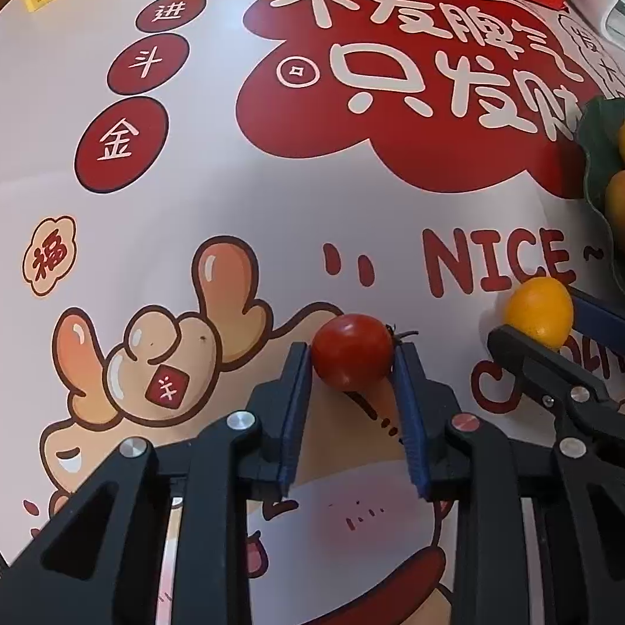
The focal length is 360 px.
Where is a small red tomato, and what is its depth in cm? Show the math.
Location: (353, 349)
Opposite edges: (352, 313), (352, 390)
Size in pixels = 390 - 313 = 77 px
Real size ≈ 2.7 cm
Distance = focal length · real size / size in pixels = 360 · 2.7 / 77 = 12.6 cm
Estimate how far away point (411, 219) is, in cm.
16.1
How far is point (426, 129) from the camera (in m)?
0.18
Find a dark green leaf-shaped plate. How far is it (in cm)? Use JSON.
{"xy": [603, 117], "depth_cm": 19.7}
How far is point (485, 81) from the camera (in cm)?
21.3
